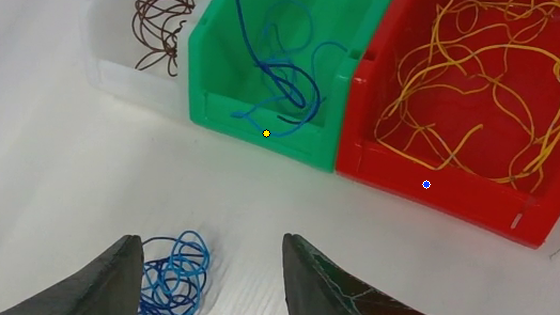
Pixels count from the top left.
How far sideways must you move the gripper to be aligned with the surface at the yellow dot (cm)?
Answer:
3.7cm to the right
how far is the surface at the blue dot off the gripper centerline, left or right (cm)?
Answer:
12.4cm to the right
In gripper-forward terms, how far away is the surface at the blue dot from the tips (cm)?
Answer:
8.9cm
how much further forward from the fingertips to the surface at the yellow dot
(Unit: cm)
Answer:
15.1cm
